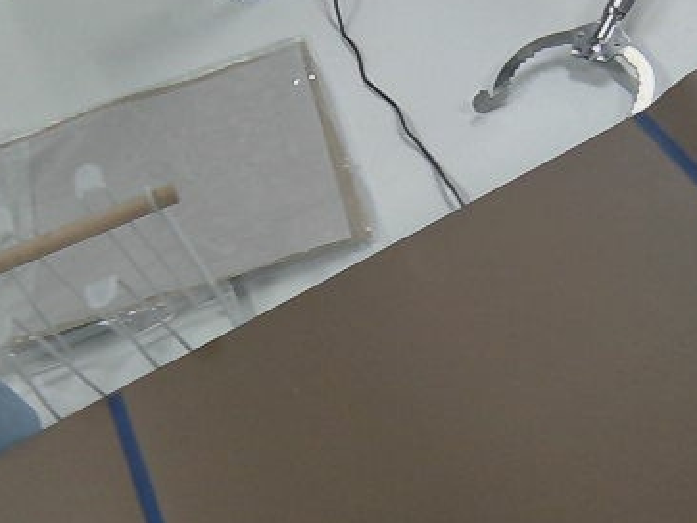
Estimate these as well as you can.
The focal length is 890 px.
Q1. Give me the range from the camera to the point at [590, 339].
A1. 19.8 inches

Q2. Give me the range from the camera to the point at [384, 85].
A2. 31.5 inches

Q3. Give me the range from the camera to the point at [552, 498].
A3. 17.8 inches

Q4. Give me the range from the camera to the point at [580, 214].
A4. 21.9 inches

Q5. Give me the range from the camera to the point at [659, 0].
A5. 32.1 inches

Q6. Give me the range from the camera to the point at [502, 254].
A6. 21.6 inches

